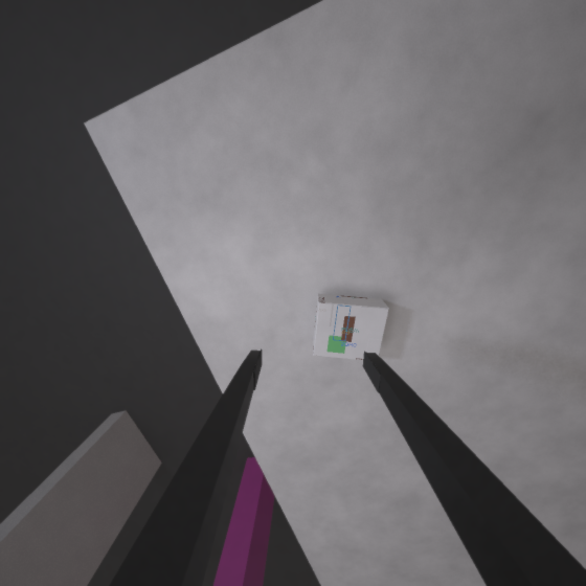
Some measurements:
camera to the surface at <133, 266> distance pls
1021 mm

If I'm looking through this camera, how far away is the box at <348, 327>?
212 mm

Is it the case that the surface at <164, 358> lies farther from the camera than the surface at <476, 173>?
Yes

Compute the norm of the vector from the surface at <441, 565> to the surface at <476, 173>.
558 mm

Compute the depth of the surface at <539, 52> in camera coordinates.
162 mm

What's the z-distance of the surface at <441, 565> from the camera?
357 mm

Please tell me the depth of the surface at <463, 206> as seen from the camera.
196 mm

